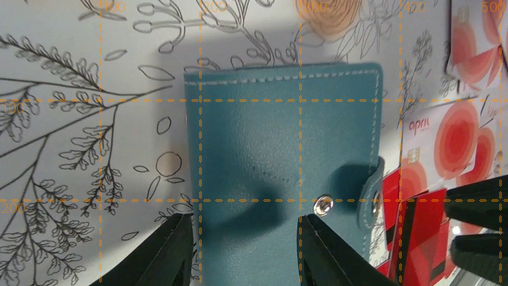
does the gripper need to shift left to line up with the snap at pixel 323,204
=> No.
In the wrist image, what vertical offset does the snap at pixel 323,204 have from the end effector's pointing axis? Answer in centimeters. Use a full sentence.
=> According to the wrist camera, the snap at pixel 323,204 sits relative to the claw's center line at 0.3 cm up.
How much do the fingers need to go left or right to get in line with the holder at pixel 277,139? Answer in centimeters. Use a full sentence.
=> Lining my fingers up with the holder at pixel 277,139 takes a sideways move of 0.9 cm to the right.
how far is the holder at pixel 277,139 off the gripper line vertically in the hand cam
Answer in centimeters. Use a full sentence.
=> In the gripper frame, the vertical correction needed to align with the holder at pixel 277,139 is 3.0 cm up.
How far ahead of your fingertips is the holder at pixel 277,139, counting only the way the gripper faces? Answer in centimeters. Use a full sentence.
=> Along where the gripper points, the separation between its tips and the holder at pixel 277,139 is 0.7 cm.
